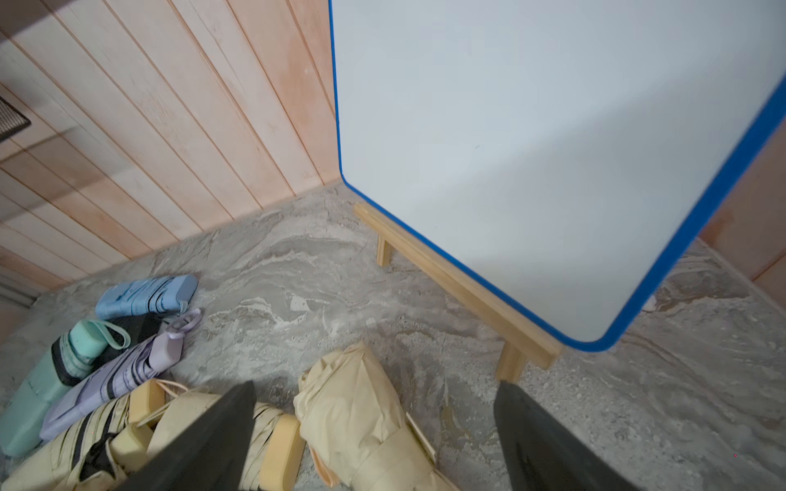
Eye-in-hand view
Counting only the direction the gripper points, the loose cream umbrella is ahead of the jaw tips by 7.7 centimetres.
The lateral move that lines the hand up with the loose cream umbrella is 1.7 centimetres to the left.
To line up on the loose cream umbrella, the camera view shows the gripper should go down.
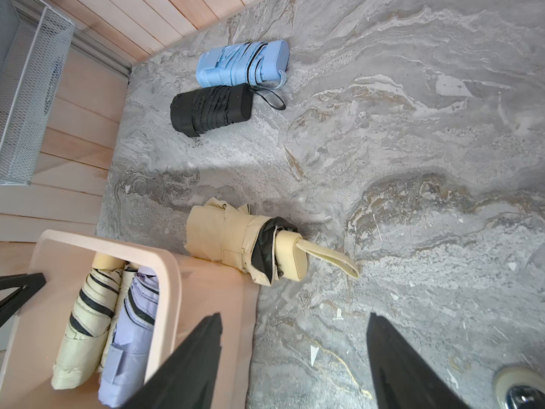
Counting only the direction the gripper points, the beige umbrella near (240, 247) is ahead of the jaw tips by 15.1 centimetres.
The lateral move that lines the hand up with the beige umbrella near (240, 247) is 6.4 centimetres to the left.
